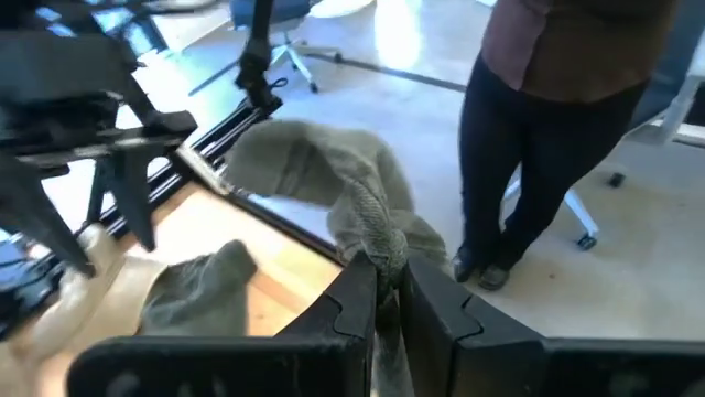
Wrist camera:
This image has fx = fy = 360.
Question: What distance is pixel (399, 18) from the camera at? No need to be exact.
Answer: That's 10 ft.

Question: How far off is pixel (474, 200) from whoever took this picture? No need to be exact.
Answer: About 4 ft.

Question: How far are pixel (296, 71) and pixel (76, 350) from each other? No need to be exact.
Answer: That's roughly 8 ft.

Question: What's the distance from my viewpoint to pixel (463, 60)? No need to be exact.
Answer: About 8 ft from the camera.

Question: Out of pixel (65, 42) and pixel (76, 350), which is closer in?
Answer: Pixel (65, 42) is the nearer one.

Question: Estimate how far from the lens pixel (605, 291) is. No need to be exact.
Answer: Maybe 4 ft.

Question: Can you tell how far pixel (296, 71) is from the camera? No need to be exact.
Answer: The depth is 9 ft.

